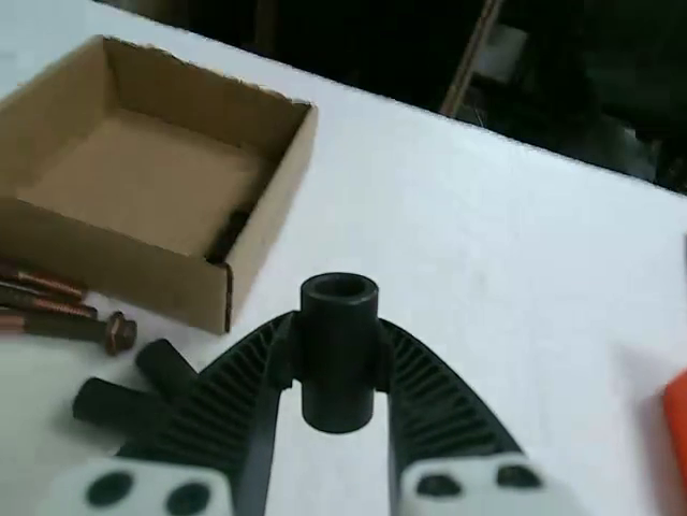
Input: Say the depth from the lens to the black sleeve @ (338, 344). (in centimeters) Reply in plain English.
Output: Around 11.5 centimeters.
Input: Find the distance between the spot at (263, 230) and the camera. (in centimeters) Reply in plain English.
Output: About 26.5 centimeters from the camera.
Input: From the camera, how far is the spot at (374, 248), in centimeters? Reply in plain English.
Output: That's 32.1 centimeters.
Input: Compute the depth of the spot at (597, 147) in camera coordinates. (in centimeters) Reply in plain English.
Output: That's 171.1 centimeters.
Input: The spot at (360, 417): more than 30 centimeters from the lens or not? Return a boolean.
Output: False
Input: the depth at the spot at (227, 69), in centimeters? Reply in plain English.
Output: I'd estimate 42.8 centimeters.
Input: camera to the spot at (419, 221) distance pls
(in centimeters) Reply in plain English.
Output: Estimated at 34.9 centimeters.
